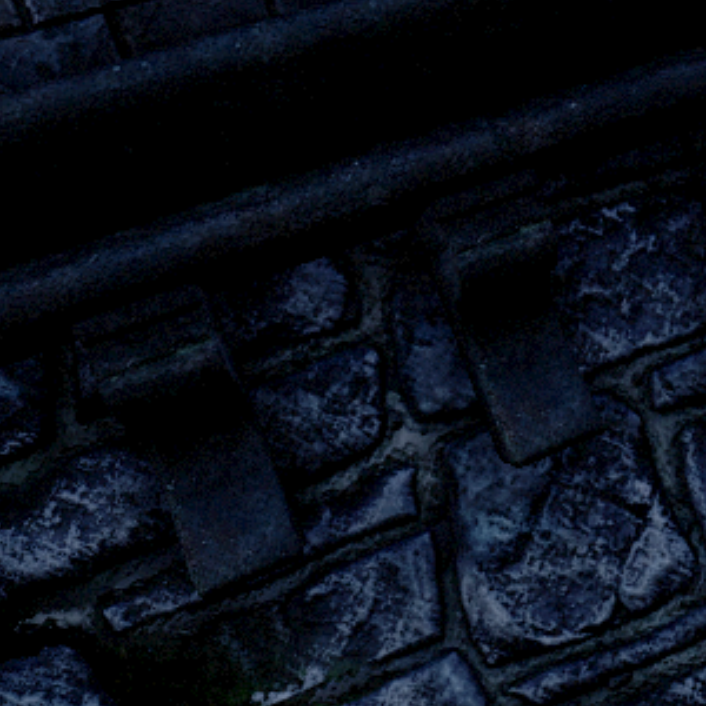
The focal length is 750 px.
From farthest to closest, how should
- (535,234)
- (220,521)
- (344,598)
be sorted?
1. (344,598)
2. (220,521)
3. (535,234)

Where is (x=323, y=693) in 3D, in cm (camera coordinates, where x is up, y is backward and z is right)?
(-109, -243, -8)

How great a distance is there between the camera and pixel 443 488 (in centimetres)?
246

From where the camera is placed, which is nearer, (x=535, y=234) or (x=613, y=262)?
(x=535, y=234)

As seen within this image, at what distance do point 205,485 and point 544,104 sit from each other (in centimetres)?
148

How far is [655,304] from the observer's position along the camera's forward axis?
251cm

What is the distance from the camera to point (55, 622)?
2.40m

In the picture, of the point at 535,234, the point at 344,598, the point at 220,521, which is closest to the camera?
the point at 535,234

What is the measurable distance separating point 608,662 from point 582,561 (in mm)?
362

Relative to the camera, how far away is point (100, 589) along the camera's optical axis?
2.40 metres

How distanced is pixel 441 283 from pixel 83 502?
4.18 feet

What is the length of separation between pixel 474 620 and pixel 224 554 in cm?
85

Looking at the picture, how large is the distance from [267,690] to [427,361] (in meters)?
1.16

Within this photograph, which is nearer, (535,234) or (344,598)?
(535,234)

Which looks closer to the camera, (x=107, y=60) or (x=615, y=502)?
(x=107, y=60)

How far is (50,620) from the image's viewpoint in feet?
7.86

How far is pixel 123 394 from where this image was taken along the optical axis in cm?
206

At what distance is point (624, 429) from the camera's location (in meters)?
2.49

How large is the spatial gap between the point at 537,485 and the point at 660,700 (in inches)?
34.5

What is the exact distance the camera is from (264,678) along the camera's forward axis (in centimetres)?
242

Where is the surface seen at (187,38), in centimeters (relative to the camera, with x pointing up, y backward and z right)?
(78, -195, -39)

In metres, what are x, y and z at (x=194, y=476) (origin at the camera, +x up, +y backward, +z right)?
(-0.37, -2.30, -0.45)

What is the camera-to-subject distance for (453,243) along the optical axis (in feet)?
6.94
